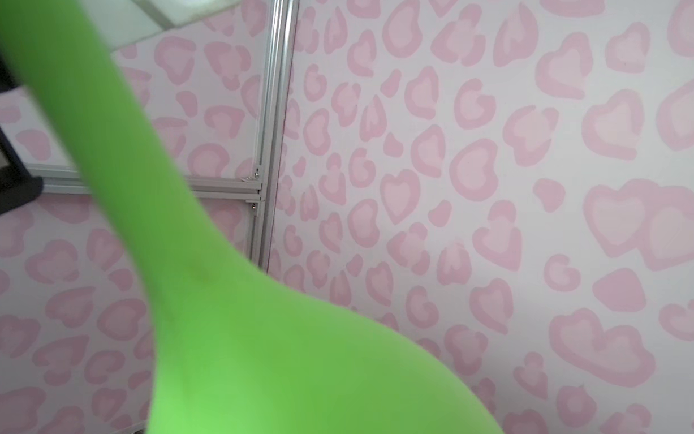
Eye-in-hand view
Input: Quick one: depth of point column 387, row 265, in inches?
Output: 22.7 inches.
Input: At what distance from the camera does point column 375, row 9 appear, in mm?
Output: It's roughly 598 millimeters from the lens.
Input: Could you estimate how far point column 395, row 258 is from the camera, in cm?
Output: I'd estimate 56.8 centimeters.
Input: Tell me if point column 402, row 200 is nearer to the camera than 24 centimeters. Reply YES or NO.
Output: NO.
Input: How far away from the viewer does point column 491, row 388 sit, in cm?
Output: Its depth is about 45.5 centimeters.
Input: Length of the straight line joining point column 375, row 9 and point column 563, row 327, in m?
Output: They're about 0.489 meters apart.
